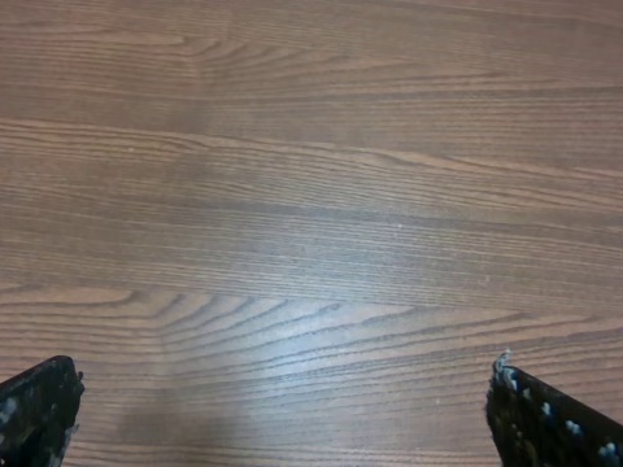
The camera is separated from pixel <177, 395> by 33.8cm.
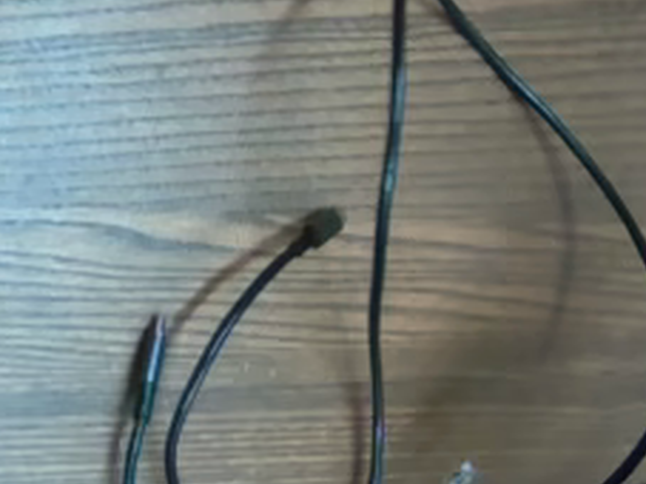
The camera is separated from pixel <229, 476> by 39.6cm.
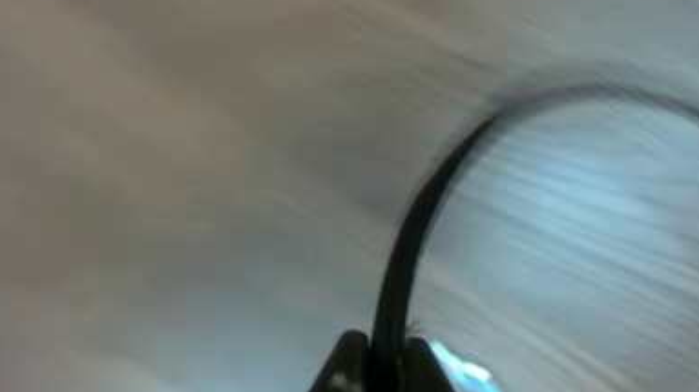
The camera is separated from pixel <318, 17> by 35.9cm.
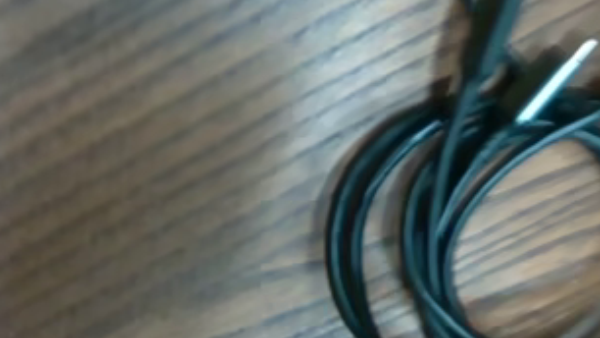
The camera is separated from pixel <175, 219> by 18.1cm.
